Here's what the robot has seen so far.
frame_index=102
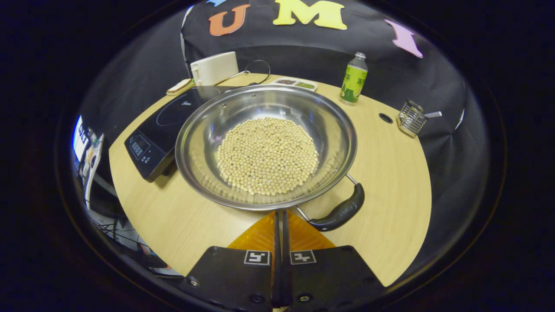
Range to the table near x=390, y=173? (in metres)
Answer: ~0.211 m
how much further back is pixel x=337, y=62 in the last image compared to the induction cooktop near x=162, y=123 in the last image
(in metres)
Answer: ~0.208 m
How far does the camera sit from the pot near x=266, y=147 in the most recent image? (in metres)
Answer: ~0.224 m
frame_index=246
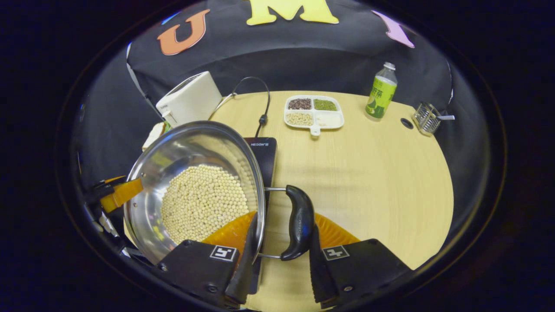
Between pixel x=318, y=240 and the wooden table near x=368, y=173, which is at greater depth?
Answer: The wooden table near x=368, y=173
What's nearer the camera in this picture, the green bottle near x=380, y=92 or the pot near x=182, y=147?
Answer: The pot
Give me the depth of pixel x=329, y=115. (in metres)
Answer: ~0.340 m
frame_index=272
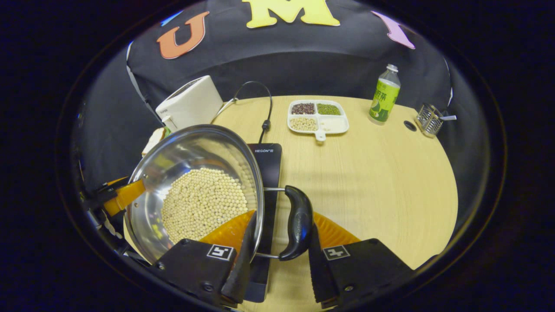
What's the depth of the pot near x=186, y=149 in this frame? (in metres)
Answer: ~0.212 m
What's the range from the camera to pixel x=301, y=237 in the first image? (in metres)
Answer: ~0.091 m
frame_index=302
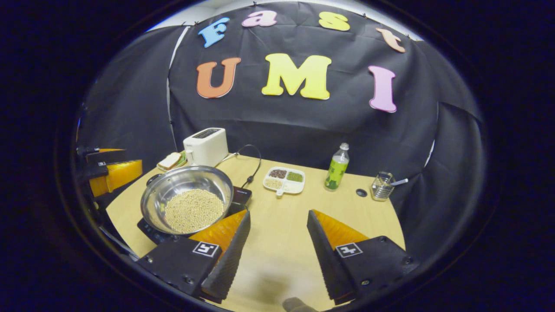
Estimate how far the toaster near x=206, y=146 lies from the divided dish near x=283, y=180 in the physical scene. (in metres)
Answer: ~0.363 m
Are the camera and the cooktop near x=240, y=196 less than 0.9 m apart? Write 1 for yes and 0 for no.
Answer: 1
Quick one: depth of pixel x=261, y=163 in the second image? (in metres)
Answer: ~0.229 m
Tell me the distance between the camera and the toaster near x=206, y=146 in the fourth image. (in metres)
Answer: ~0.532 m
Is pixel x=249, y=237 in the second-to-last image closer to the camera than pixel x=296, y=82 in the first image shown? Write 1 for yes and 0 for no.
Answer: 1
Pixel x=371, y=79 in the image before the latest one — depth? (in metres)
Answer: ~0.403 m
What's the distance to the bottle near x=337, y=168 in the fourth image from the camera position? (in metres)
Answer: ~0.460 m
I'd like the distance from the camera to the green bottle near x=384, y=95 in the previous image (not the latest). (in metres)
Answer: ~0.237 m
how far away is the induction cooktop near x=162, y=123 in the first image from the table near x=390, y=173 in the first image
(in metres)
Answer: ~0.523 m
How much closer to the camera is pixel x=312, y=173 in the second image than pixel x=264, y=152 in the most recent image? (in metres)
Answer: 0.554 m
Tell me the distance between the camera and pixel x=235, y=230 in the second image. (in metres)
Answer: ~0.098 m
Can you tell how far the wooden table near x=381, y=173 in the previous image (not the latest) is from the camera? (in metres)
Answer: ~0.234 m
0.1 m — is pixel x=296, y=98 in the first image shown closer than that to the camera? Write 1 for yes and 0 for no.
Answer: 0
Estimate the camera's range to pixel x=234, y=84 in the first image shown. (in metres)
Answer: ~0.481 m
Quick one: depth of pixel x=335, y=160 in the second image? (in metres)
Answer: ~0.276 m
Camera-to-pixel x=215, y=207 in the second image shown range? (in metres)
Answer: ~0.181 m
